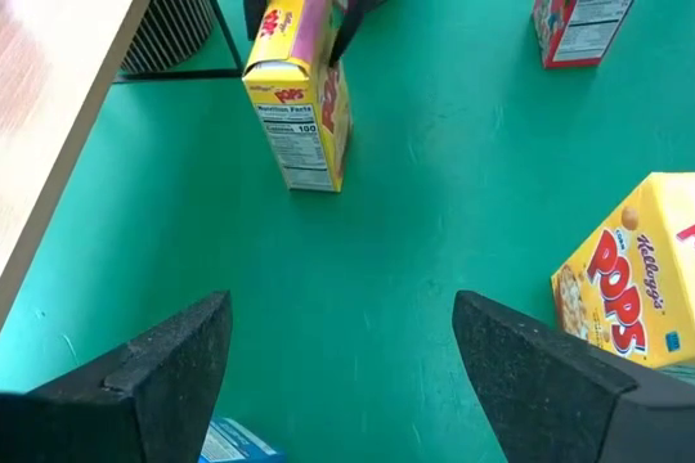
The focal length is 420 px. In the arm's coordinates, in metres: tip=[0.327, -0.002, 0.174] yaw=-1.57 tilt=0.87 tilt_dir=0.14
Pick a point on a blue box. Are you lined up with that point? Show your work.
Blue box: pixel (232, 444)
Spot straight below the gripper: (370, 400)
Gap right in the picture ≈ -0.062 m
Gap up in the picture ≈ -0.028 m
Picture right, in the arm's axes = (cos(yaw), sin(yaw)) = (cos(-1.57), sin(-1.57)) = (0.001, -1.000)
Picture up, in the arm's axes = (-sin(yaw), cos(yaw)) = (1.000, 0.001)
Move = gap right × picture right + gap up × picture up = -0.062 × (0.001, -1.000) + (-0.028) × (1.000, 0.001) = (-0.028, 0.062) m
Goal = tip + move = (0.327, -0.002) + (-0.028, 0.062) = (0.299, 0.060) m
Distance to move = √((-0.028)² + 0.062²) = 0.068 m
Lined up (within 0.02 m)? 0.068 ≥ 0.02, so no
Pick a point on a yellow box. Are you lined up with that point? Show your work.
Yellow box: pixel (632, 283)
Spot straight below the gripper: (370, 400)
Gap right in the picture ≈ 0.120 m
Gap up in the picture ≈ 0.032 m
Picture right, in the arm's axes = (cos(yaw), sin(yaw)) = (cos(-1.57), sin(-1.57)) = (0.001, -1.000)
Picture up, in the arm's axes = (-sin(yaw), cos(yaw)) = (1.000, 0.001)
Move = gap right × picture right + gap up × picture up = 0.120 × (0.001, -1.000) + 0.032 × (1.000, 0.001) = (0.032, -0.120) m
Goal = tip + move = (0.327, -0.002) + (0.032, -0.120) = (0.359, -0.122) m
Distance to move = √(0.032² + (-0.120)²) = 0.124 m
Lined up (within 0.02 m)? 0.124 ≥ 0.02, so no
